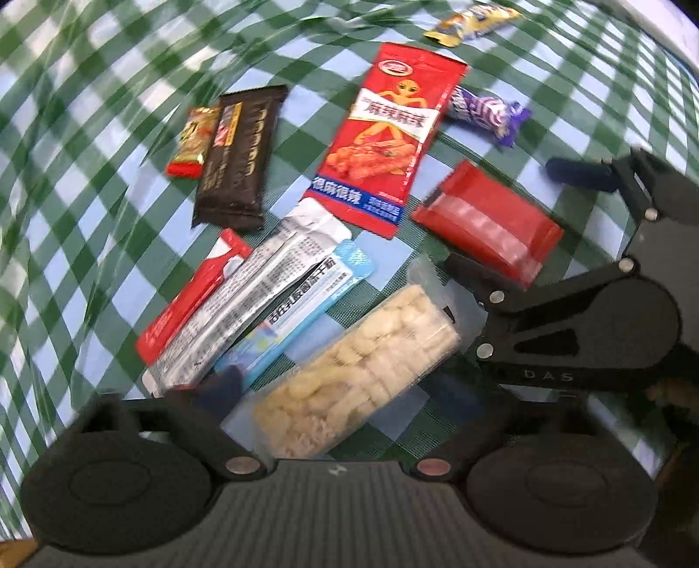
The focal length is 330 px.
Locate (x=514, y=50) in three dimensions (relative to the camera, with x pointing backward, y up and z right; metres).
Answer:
(-0.207, 0.226, 0.163)

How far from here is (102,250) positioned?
20.4cm

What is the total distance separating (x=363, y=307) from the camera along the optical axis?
175 millimetres

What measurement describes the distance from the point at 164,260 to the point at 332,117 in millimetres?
151

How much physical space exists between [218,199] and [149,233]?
63 mm

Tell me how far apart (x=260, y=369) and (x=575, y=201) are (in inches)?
8.89

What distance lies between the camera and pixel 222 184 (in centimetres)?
18.8

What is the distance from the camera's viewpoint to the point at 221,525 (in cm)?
4.1

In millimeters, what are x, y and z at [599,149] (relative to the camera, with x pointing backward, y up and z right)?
(-169, 108, 195)

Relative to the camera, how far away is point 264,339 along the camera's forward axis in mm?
173

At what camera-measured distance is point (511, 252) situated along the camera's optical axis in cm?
15.9

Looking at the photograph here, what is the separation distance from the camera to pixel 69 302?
0.650 feet

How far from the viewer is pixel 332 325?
0.175m

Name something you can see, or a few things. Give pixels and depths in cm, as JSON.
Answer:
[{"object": "rice-crisp bar", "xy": [358, 372], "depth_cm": 14.2}]

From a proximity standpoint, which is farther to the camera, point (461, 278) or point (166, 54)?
point (166, 54)

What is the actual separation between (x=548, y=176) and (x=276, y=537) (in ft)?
0.766

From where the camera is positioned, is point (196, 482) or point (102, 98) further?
point (102, 98)
